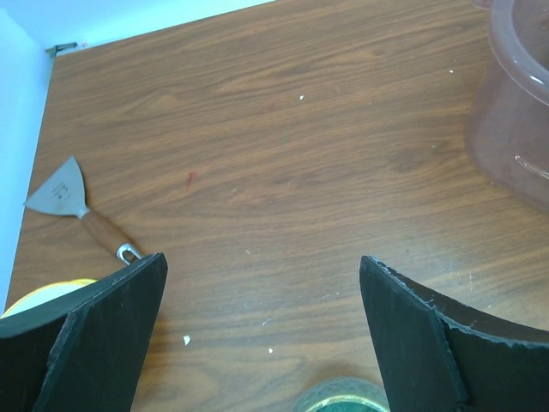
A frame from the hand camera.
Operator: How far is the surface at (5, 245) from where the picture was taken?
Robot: 42.1 cm, roughly.
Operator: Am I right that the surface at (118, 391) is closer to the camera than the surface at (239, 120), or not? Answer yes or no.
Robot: Yes.
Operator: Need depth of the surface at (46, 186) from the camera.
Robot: The camera is 44.5 cm from the surface at (46, 186).
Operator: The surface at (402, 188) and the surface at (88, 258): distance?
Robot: It's about 37.2 cm.
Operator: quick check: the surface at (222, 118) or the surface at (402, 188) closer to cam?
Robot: It looks like the surface at (402, 188) is nearer.
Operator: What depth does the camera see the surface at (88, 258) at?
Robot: Roughly 39.4 cm from the viewpoint.
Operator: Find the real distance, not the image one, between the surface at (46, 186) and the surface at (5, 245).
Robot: About 8.7 cm, straight-line.
